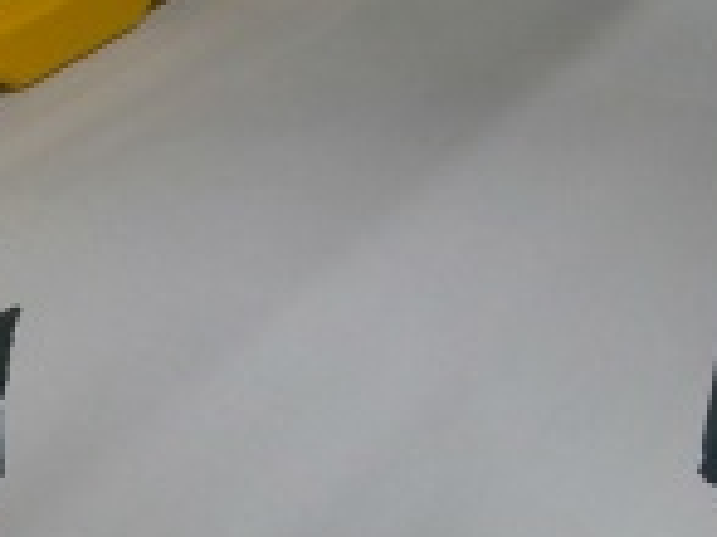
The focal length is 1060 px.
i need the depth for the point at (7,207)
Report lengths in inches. 10.8
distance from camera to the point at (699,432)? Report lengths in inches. 10.0
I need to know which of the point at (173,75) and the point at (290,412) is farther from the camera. point at (173,75)
